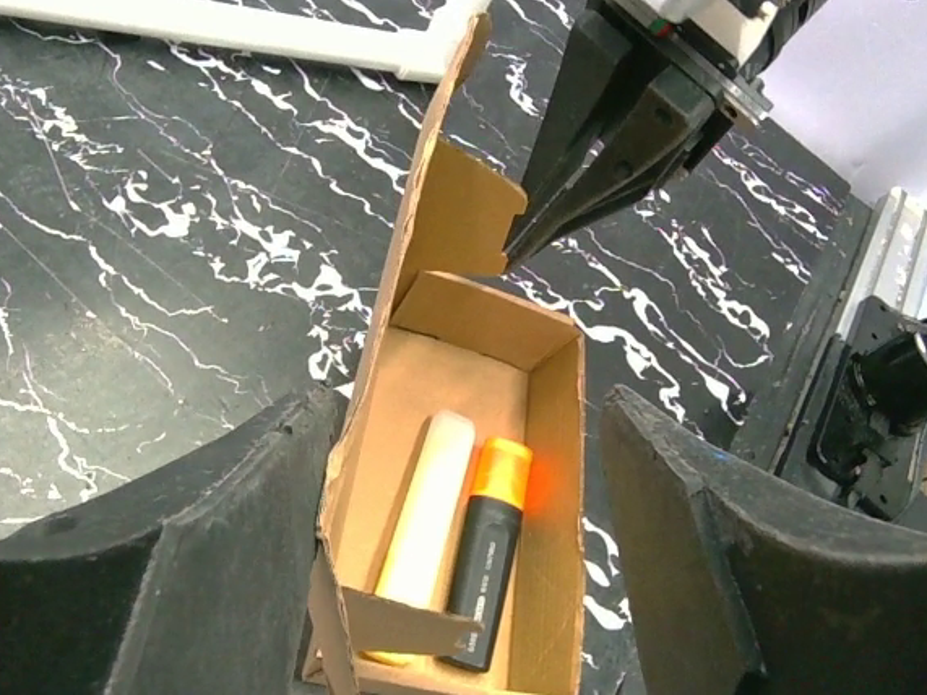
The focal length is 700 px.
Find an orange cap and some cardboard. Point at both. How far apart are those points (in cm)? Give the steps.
Orange cap: at (505, 458), depth ≈ 34.7 cm
Cardboard: at (471, 353), depth ≈ 39.3 cm
Gap across the image ≈ 5.2 cm
Depth gap = 39.3 - 34.7 = 4.6 cm
Straight-line distance = √(gap across the image² + depth gap²) = √(5.2² + 4.6²) = 6.9 cm
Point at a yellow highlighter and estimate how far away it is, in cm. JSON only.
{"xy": [409, 572], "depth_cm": 30.0}
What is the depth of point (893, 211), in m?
0.68
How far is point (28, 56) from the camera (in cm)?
38.2
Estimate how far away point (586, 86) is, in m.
0.26
